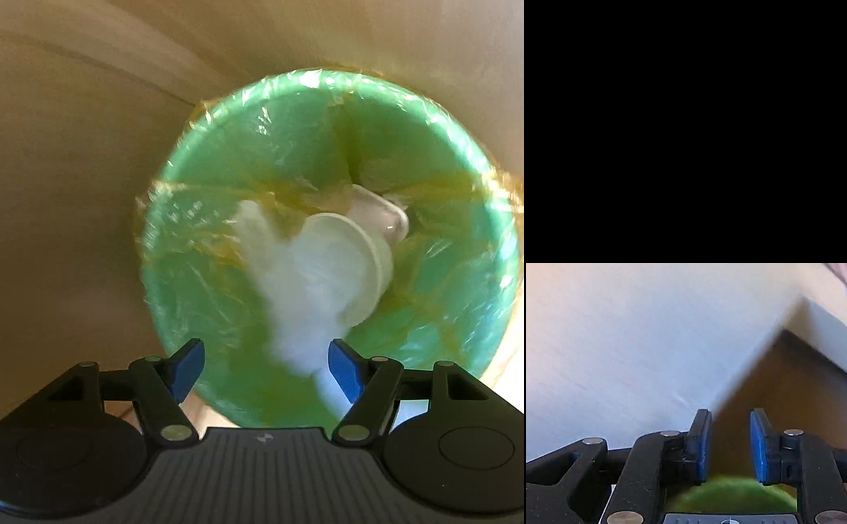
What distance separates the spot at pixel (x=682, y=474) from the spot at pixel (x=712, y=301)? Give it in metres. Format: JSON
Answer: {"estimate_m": 0.219}
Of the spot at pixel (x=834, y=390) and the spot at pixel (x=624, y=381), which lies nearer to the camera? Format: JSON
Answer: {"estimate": "spot at pixel (x=624, y=381)"}
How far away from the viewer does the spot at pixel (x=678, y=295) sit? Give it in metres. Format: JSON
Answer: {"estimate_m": 0.286}
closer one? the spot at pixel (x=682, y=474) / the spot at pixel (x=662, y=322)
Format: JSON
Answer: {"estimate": "spot at pixel (x=682, y=474)"}
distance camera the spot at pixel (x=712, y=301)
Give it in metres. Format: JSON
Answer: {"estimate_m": 0.294}
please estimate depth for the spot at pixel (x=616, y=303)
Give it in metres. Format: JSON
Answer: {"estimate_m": 0.257}
